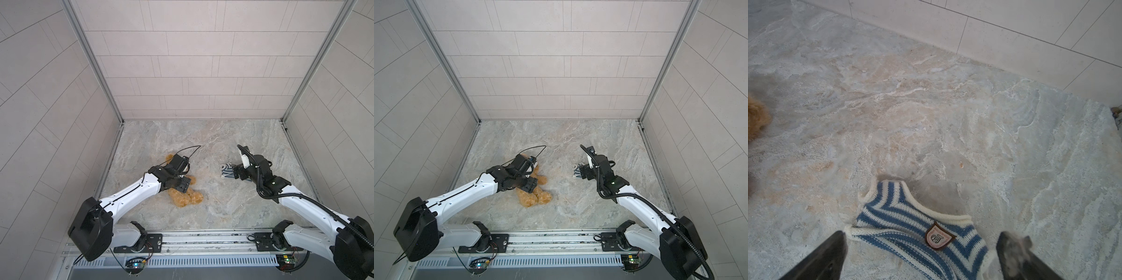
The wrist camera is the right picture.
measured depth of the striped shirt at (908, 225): 21.0 cm
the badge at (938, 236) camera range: 20.6 cm
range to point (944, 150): 29.2 cm
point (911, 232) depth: 21.2 cm
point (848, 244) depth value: 19.1 cm
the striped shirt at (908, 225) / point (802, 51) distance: 42.6 cm
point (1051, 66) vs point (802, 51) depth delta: 10.5 cm
